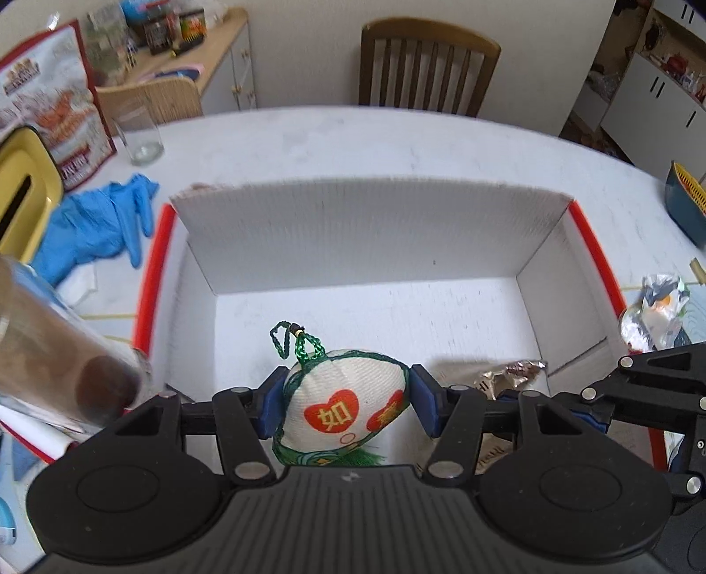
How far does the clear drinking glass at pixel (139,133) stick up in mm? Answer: 82
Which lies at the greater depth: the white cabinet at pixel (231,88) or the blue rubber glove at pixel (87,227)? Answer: white cabinet
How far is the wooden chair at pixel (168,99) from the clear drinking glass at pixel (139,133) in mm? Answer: 114
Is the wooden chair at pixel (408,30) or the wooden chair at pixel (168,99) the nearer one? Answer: wooden chair at pixel (168,99)
